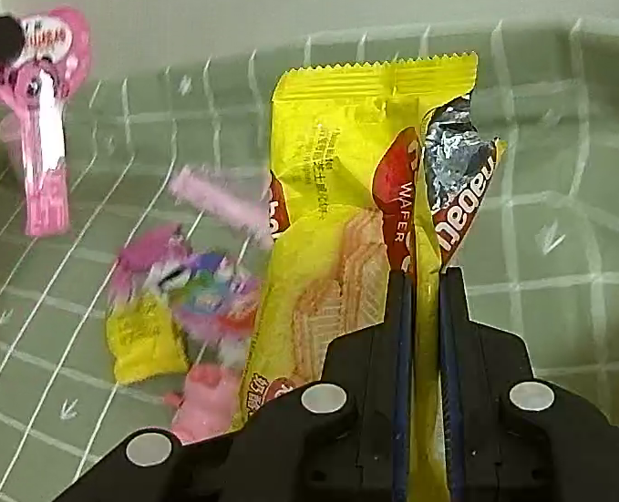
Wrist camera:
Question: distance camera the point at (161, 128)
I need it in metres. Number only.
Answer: 0.472

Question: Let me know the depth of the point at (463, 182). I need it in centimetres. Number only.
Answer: 12.9

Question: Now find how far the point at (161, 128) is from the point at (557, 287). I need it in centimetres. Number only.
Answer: 34.5

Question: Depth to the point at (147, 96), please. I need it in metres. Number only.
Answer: 0.468

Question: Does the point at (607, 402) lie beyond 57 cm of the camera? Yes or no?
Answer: no

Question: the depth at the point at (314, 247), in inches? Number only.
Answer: 5.8

